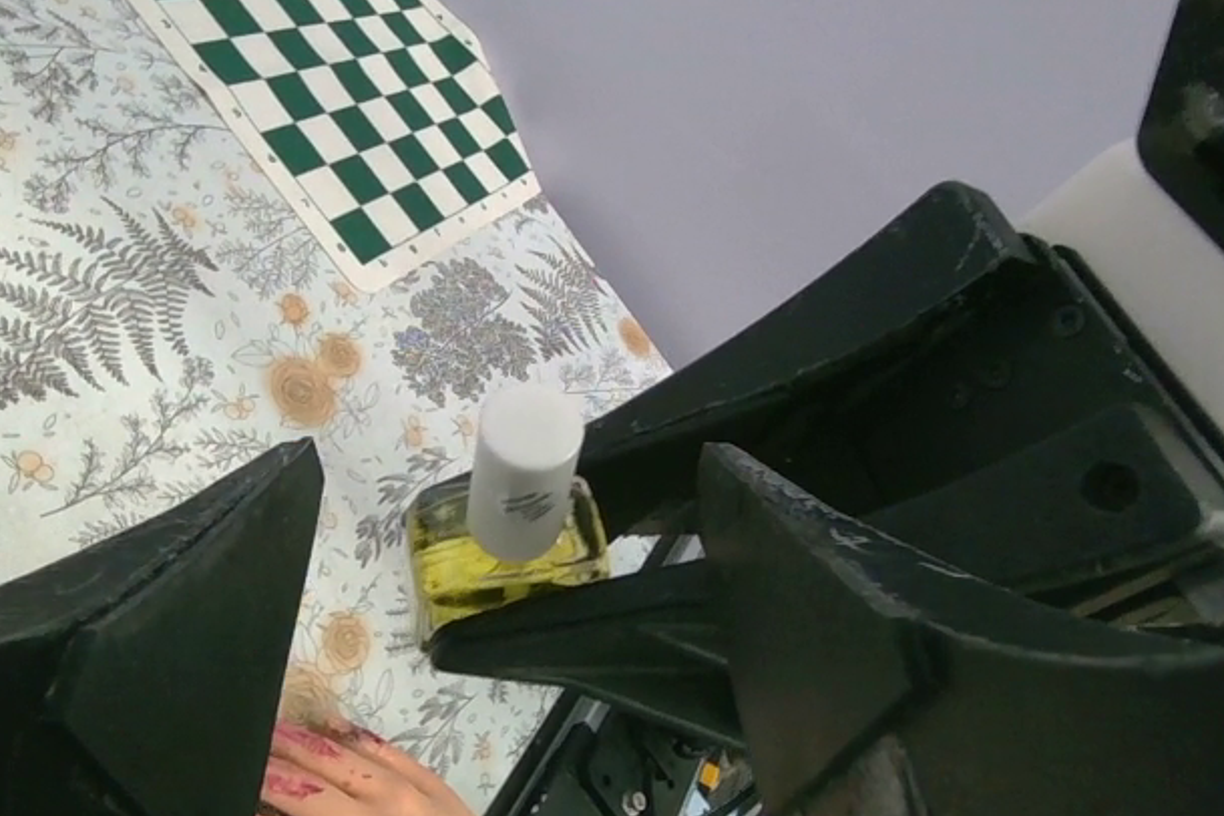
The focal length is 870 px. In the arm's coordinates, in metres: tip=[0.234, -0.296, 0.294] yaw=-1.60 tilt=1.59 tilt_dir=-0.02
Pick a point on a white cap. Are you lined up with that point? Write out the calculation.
White cap: pixel (531, 425)
Where the gripper would land, going straight down: (449, 496)
Error right in the picture ≈ -0.012 m (as if seen from straight overhead; perspective puts the point's pixel right of the landing spot)
Error up in the picture ≈ -0.010 m (as if seen from straight overhead; perspective puts the point's pixel above the landing spot)
Picture right, in the arm's axes = (cos(yaw), sin(yaw)) = (cos(-1.60), sin(-1.60)) = (-0.029, -1.000)
Picture up, in the arm's axes = (-sin(yaw), cos(yaw)) = (1.000, -0.029)
Move = error right × picture right + error up × picture up = -0.012 × (-0.029, -1.000) + (-0.010) × (1.000, -0.029) = (-0.010, 0.012) m
New position = tip + move = (0.234, -0.296) + (-0.010, 0.012) = (0.224, -0.284) m
Distance to move = √((-0.010)² + 0.012²) = 0.016 m
Lined up (within 0.02 m)? 0.016 < 0.02, so yes
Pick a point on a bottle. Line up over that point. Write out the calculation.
Bottle: pixel (507, 529)
Where the gripper would land, going straight down: (449, 496)
Error right in the picture ≈ 0.000 m
Error up in the picture ≈ -0.014 m
Picture right, in the arm's axes = (cos(yaw), sin(yaw)) = (cos(-1.60), sin(-1.60)) = (-0.029, -1.000)
Picture up, in the arm's axes = (-sin(yaw), cos(yaw)) = (1.000, -0.029)
Move = error right × picture right + error up × picture up = 0.000 × (-0.029, -1.000) + (-0.014) × (1.000, -0.029) = (-0.014, 0.000) m
New position = tip + move = (0.234, -0.296) + (-0.014, 0.000) = (0.220, -0.296) m
Distance to move = √((-0.014)² + 0.000²) = 0.014 m
Lined up before the move (within 0.02 m)? 0.014 < 0.02, so yes
